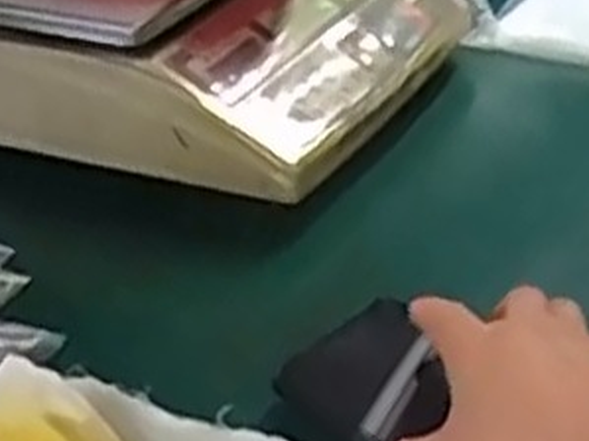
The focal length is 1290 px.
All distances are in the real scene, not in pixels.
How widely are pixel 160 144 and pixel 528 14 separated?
1.118 ft

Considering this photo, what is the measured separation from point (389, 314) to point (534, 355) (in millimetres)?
144

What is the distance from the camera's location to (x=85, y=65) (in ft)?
2.399

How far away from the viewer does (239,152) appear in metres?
0.708

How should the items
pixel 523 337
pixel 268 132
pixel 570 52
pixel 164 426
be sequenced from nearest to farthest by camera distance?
pixel 523 337
pixel 164 426
pixel 268 132
pixel 570 52

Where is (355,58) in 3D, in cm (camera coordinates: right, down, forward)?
(3.8, -10.0, 79.5)

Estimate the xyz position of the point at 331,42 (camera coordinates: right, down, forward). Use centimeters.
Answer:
(2.3, -10.9, 79.4)

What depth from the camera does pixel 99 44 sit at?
724 mm

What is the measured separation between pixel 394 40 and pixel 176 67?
0.535ft

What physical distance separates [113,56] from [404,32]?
199mm

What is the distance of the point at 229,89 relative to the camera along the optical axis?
719 mm

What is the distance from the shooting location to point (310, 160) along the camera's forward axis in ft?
2.311

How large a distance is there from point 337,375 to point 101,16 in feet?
0.857

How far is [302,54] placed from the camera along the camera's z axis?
759 mm

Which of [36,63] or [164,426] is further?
[36,63]

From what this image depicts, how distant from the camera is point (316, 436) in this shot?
563 millimetres

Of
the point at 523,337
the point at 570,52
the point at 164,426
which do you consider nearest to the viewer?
the point at 523,337

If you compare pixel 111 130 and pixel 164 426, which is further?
pixel 111 130

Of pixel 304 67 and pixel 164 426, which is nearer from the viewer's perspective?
pixel 164 426

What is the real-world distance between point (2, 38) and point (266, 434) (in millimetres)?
312

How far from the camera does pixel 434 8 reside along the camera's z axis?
2.822 feet

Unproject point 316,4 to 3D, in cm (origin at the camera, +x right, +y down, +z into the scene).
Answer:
(1.4, -13.6, 81.6)

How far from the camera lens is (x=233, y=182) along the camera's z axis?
71.6 centimetres
